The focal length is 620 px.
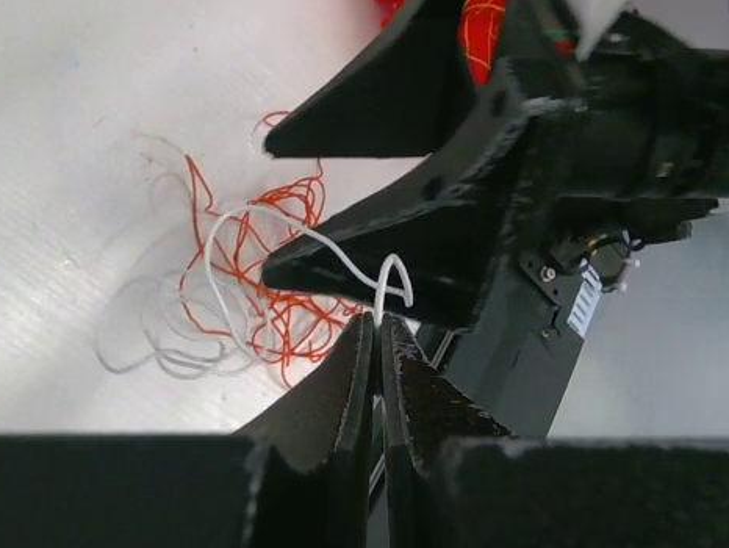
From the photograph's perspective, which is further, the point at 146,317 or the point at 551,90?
the point at 146,317

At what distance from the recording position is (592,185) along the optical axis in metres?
0.211

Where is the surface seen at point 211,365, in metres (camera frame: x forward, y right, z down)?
(0.397, -0.097, 0.058)

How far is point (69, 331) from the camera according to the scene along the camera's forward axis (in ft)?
1.161

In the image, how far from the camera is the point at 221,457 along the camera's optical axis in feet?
0.108

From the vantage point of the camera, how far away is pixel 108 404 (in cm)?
36.1

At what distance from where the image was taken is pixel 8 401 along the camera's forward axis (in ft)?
1.096

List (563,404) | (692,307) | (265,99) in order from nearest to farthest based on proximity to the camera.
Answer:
(265,99), (563,404), (692,307)

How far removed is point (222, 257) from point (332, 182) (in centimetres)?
10.5

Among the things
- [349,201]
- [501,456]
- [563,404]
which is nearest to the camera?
[501,456]

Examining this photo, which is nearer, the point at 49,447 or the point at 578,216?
the point at 49,447

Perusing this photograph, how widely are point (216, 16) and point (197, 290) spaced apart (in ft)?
0.634

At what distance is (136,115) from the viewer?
389 mm

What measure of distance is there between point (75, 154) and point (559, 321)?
425 millimetres

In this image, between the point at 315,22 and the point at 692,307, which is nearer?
the point at 315,22

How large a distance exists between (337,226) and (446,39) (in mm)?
92

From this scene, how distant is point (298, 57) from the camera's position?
1.508 ft

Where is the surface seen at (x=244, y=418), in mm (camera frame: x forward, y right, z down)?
(404, -78, 94)

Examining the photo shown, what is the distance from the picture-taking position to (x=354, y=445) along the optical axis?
7.4cm

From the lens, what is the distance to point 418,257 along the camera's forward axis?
20.9 centimetres

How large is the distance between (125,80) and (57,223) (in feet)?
0.333

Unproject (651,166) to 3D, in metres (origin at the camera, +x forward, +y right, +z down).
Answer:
(0.205, 0.098, -0.037)

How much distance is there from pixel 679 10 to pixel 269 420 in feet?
2.638
